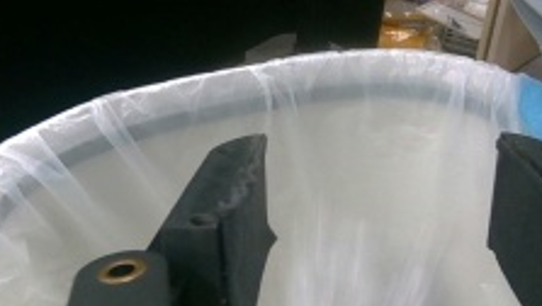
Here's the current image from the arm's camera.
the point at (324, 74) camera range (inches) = 8
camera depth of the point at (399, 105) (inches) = 9
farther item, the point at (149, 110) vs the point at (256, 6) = point at (256, 6)
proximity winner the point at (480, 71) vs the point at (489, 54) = point at (480, 71)
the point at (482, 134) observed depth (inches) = 8
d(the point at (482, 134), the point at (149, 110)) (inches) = 5
